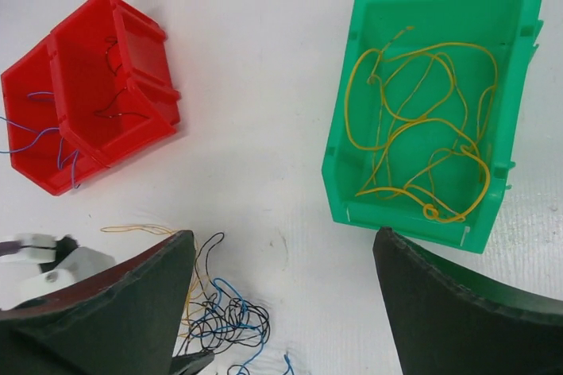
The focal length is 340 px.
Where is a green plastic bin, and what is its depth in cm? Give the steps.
Position in the image: (498, 24)
Endpoints: (338, 92), (514, 127)
Size in pixels = sqrt((514 - 338)**2 + (127 - 92)**2) = 179 px
Physical size ~ 11.9 cm
Depth = focal length * physical size / size in pixels = 340 * 11.9 / 179 = 22.6 cm
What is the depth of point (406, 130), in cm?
31.1
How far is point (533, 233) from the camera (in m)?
0.266
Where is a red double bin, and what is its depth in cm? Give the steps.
Position in the image: (96, 63)
Endpoints: (52, 31), (121, 161)
Size in pixels = sqrt((121 - 52)**2 + (161 - 31)**2) = 147 px
Physical size ~ 18.4 cm
Depth = focal length * physical size / size in pixels = 340 * 18.4 / 147 = 42.6 cm
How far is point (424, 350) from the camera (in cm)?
9.6
